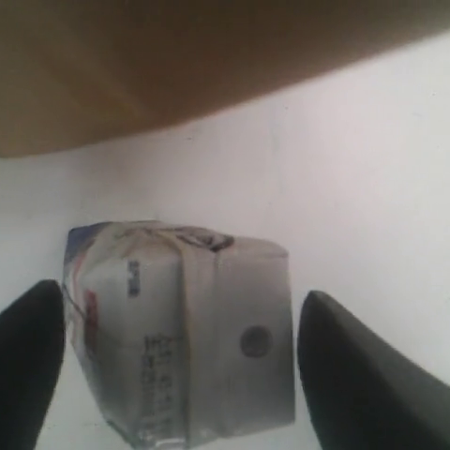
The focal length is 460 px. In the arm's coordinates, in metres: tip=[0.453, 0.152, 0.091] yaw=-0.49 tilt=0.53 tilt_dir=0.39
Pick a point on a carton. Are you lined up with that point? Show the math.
Carton: pixel (189, 329)
Where the gripper would land: (185, 327)
Gap right in the picture ~ -0.009 m
Gap up in the picture ~ 0.006 m
Picture right, in the arm's axes = (cos(yaw), sin(yaw)) = (cos(-0.49), sin(-0.49)) = (0.882, -0.471)
Picture up, in the arm's axes = (-sin(yaw), cos(yaw)) = (0.471, 0.882)
Move = gap right * picture right + gap up * picture up = -0.009 * (0.882, -0.471) + 0.006 * (0.471, 0.882) = (-0.005, 0.010) m
Goal = tip + move = (0.453, 0.152) + (-0.005, 0.010) = (0.448, 0.162) m
Distance to move = sqrt((-0.005)**2 + 0.010**2) = 0.011 m
Lined up (within 0.02 m)? 0.011 < 0.02, so yes
